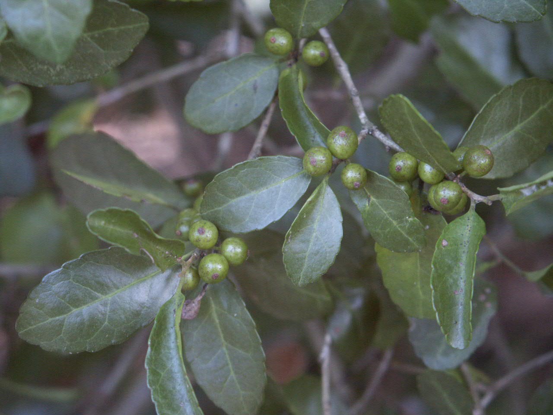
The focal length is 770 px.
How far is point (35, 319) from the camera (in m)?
0.143
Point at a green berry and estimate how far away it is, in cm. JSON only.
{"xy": [342, 142], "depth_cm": 14.0}
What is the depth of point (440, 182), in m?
0.140
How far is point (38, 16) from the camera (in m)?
0.126
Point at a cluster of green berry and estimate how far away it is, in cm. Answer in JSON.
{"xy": [207, 243], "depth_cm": 14.4}
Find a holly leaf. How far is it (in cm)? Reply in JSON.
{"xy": [95, 302], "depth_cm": 14.5}
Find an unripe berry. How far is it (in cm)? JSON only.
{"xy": [478, 161], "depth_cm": 13.5}
